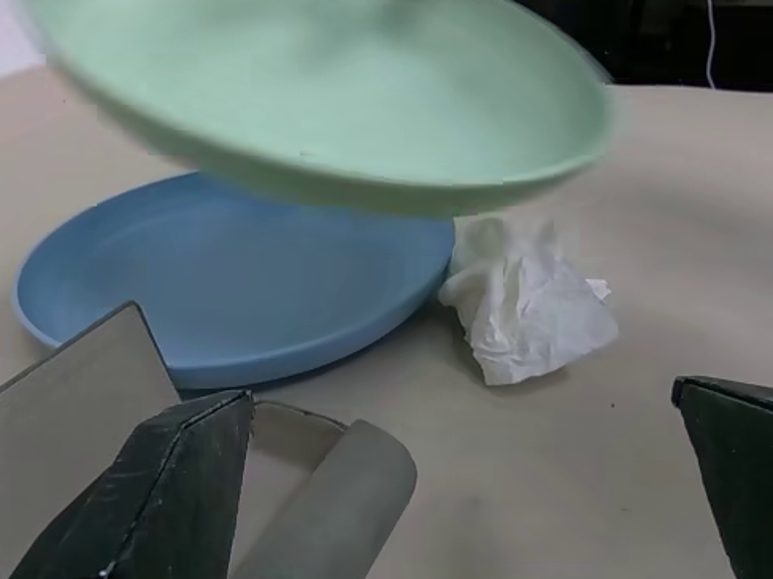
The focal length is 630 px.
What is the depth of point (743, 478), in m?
0.084
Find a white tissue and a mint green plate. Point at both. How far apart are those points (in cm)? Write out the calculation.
White tissue: at (534, 316), depth ~ 22.7 cm
Mint green plate: at (389, 86), depth ~ 23.9 cm
Gap in the image plane ~ 10.3 cm
Depth gap = 23.9 - 22.7 = 1.2 cm
Distance = sqrt(gap in the image plane**2 + depth gap**2) = sqrt(10.3**2 + 1.2**2) = 10.4 cm
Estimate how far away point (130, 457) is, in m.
0.071
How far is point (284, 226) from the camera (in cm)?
34.1
